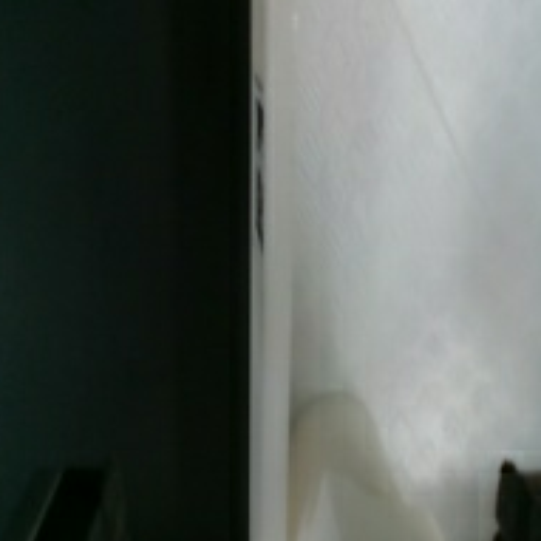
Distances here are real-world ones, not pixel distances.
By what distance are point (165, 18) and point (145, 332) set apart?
49 millimetres

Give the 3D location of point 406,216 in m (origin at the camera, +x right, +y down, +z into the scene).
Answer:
(0.039, -0.009, 0.127)

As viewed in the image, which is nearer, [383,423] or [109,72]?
[109,72]

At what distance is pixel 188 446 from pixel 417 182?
0.265 ft

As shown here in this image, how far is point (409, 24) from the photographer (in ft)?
0.380

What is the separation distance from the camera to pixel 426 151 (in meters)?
0.124

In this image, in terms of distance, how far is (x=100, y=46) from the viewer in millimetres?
114

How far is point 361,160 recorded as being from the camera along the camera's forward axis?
0.399 feet

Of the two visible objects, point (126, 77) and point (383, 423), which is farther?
point (383, 423)

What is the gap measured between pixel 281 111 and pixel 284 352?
0.039 metres

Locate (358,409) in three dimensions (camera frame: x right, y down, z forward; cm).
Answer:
(2.7, 2.4, 13.6)

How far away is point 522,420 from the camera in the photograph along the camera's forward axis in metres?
0.146

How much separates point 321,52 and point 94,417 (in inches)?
3.42

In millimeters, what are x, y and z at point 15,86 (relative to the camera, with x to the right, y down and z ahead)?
(-63, -26, 113)

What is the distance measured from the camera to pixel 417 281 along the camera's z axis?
0.431 feet

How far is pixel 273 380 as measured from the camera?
0.430 feet

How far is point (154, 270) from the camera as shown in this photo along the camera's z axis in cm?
12.6

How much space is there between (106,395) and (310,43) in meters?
0.080

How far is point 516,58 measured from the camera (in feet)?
0.400

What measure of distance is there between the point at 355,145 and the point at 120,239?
0.066 metres

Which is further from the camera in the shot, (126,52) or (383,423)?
(383,423)
